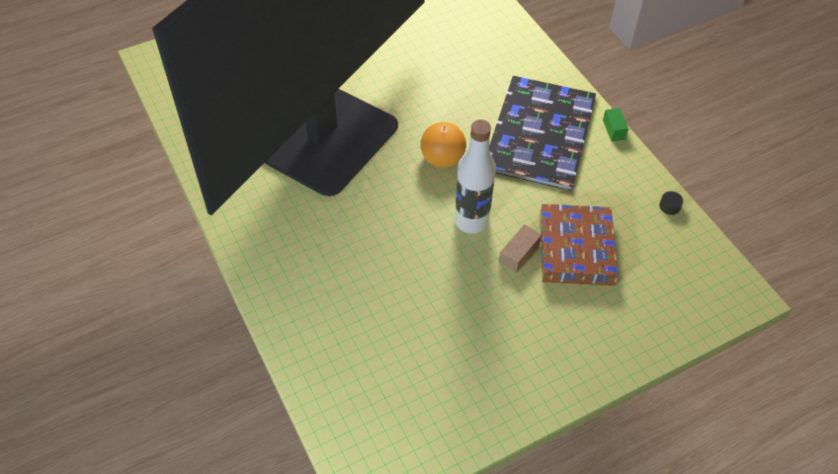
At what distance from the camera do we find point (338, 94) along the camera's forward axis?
65.81 inches

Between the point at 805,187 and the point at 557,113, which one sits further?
the point at 805,187

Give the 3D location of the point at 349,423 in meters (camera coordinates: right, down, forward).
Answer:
(-0.102, 0.272, 1.298)

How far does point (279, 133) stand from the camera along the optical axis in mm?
1435

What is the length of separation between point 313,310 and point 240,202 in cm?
25.7

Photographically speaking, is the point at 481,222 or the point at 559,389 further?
the point at 481,222

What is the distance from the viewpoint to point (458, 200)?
1.454 meters

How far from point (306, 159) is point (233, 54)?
371 mm

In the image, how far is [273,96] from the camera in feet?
4.484

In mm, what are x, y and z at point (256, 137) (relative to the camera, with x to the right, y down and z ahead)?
(-253, -154, 1381)

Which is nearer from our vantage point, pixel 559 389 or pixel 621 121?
pixel 559 389

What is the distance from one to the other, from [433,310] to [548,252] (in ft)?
0.694

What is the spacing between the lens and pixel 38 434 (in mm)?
2176

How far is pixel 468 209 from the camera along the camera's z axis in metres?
1.448

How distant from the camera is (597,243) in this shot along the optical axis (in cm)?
145.3

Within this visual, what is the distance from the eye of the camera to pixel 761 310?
1.418m

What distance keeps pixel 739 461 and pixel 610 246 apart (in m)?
0.998
